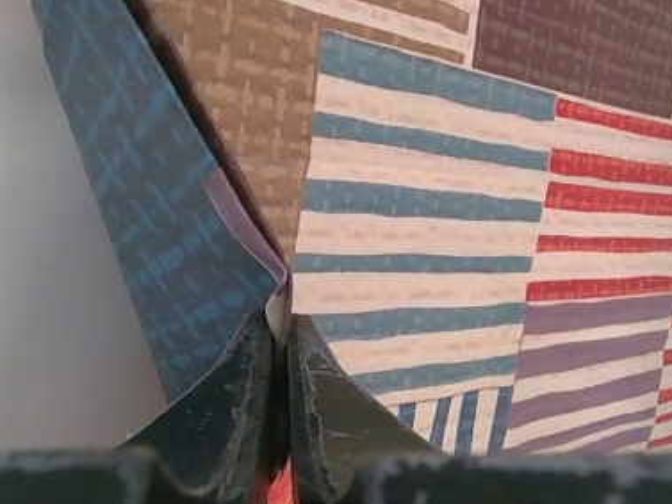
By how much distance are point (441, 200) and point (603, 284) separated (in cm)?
15.1

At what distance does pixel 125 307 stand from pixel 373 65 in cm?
12.9

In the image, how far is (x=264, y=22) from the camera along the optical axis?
0.757 feet

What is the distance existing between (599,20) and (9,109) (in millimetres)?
291

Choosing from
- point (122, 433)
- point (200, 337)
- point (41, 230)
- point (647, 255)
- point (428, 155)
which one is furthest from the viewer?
point (647, 255)

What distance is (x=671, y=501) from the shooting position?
3.4 cm

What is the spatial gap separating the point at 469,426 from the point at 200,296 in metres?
0.219

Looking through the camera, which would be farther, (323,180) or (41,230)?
(323,180)

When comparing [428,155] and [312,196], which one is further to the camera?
[428,155]

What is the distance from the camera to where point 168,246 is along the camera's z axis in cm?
16.6

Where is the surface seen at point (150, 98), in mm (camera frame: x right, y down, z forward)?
(-39, -32, 143)

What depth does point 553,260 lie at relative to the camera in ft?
1.206

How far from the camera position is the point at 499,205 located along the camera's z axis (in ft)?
1.084

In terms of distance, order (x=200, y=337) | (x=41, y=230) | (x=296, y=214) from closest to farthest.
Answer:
(x=200, y=337), (x=41, y=230), (x=296, y=214)

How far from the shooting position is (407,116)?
282 mm

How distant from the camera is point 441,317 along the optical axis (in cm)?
31.8

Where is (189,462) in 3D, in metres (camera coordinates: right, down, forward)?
(-0.016, 0.022, 0.073)

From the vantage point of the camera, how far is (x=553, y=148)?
0.350m

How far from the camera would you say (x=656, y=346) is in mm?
461

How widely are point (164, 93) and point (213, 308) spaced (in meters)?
0.053

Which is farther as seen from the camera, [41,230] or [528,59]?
[528,59]

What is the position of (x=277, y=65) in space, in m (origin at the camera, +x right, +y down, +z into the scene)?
(-0.021, -0.064, 0.237)

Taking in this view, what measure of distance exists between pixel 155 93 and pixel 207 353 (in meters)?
0.069
